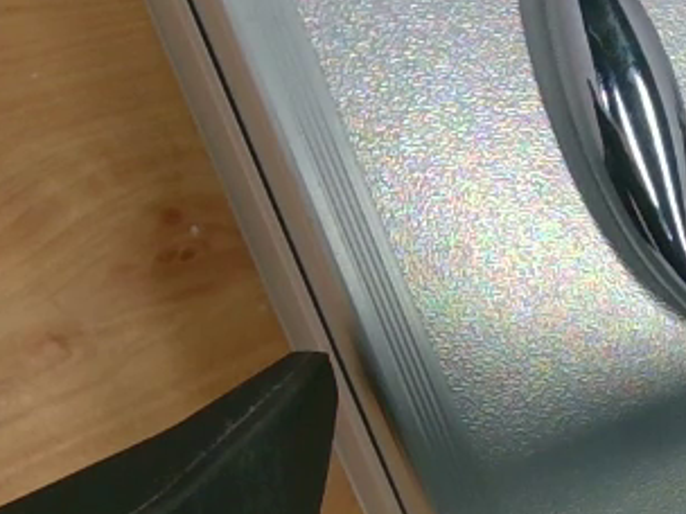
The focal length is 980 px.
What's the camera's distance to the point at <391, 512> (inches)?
5.9
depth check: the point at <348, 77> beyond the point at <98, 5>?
no
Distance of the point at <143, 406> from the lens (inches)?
11.2
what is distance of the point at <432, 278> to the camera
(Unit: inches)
5.1
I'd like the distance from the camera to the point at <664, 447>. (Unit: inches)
5.3
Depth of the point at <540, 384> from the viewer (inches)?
5.2
